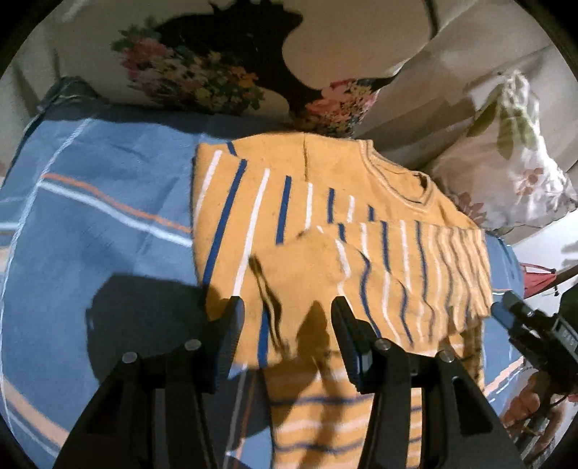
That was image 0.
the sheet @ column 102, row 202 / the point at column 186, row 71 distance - 12.0 cm
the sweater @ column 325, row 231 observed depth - 17.0 cm
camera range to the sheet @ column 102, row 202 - 12.1 cm
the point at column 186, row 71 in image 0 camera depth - 12.1 cm
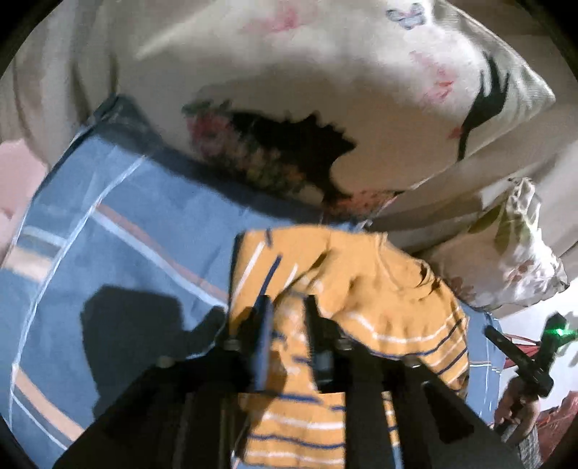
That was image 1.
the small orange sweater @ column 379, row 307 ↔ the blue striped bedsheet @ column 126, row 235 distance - 28.6 cm
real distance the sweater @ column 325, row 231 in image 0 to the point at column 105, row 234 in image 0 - 16.5 cm
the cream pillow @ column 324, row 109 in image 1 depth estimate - 12.4 cm
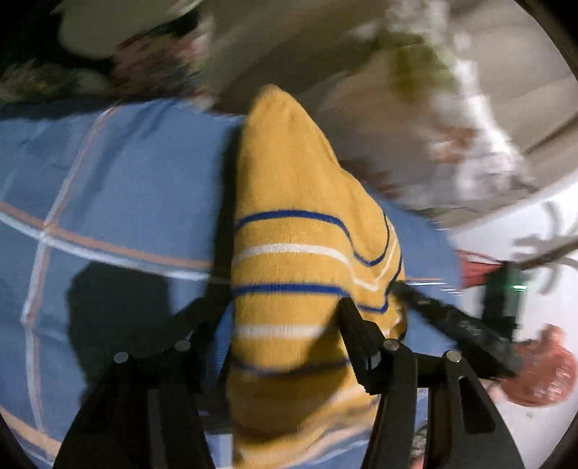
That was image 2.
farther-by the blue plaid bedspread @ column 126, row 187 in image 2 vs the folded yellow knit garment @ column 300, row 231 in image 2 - 2.7 cm
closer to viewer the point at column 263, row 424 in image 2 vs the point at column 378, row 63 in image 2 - The point at column 263, row 424 in image 2
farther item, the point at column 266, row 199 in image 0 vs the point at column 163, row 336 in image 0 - The point at column 266, row 199 in image 0
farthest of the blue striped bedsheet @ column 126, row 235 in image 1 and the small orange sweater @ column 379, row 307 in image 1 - The small orange sweater
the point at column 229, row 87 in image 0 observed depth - 14.7 cm
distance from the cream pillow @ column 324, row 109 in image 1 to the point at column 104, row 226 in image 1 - 20.9 cm
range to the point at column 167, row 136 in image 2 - 17.4 cm
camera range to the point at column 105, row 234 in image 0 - 11.7 cm
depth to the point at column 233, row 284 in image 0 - 13.5 cm
